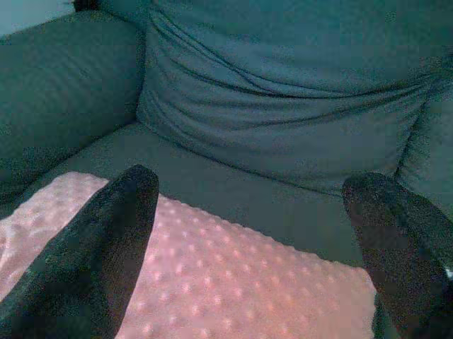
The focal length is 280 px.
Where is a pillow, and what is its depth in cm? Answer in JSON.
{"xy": [216, 279], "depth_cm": 24.1}
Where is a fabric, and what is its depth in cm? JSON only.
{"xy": [301, 93], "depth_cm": 44.7}
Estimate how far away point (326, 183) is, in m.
0.480
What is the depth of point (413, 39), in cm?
38.8
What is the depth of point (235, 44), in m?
0.450
